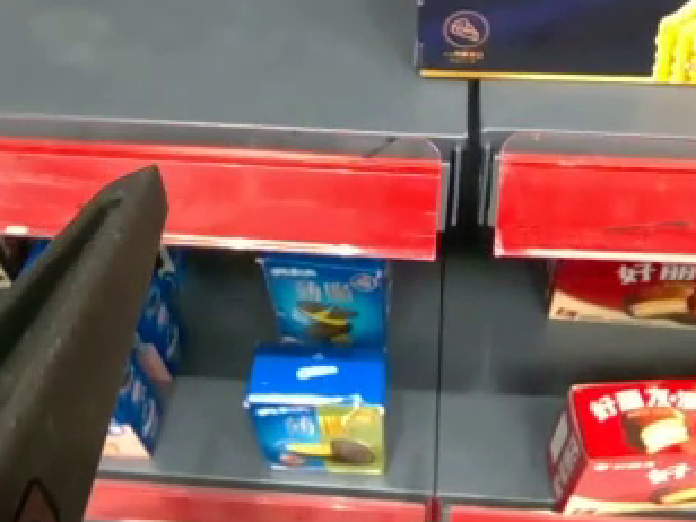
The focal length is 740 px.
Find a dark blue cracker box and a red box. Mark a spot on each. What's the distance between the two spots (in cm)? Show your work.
Dark blue cracker box: at (317, 385), depth: about 49.1 cm
Red box: at (683, 441), depth: about 48.3 cm
Gap across the image: about 24.5 cm
Depth gap = 49.1 - 48.3 = 0.8 cm
Total distance = sqrt(gap across the image^2 + depth gap^2) = sqrt(24.5^2 + 0.8^2) = 24.5 cm
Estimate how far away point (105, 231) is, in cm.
10.3
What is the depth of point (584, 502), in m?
0.528
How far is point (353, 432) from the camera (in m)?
0.517
